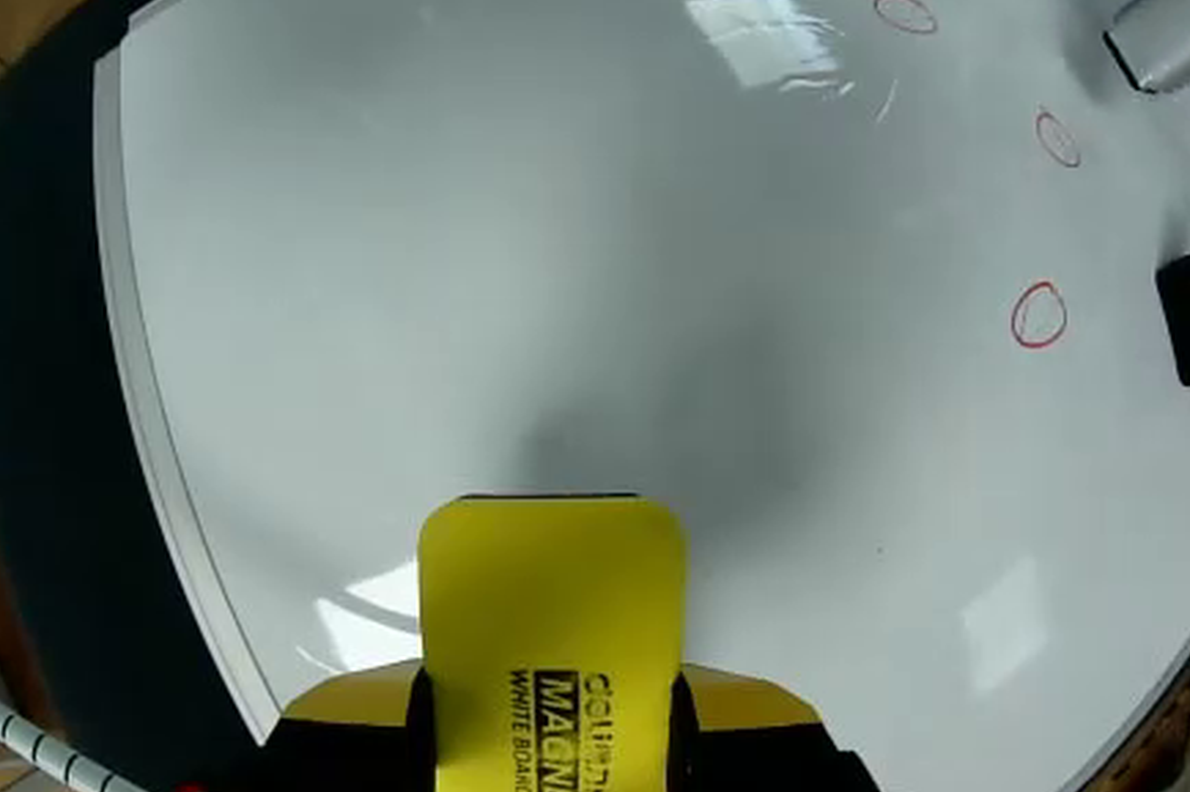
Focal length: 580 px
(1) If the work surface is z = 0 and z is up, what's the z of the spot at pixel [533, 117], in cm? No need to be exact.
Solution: 0 cm
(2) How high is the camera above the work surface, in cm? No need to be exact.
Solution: 18 cm
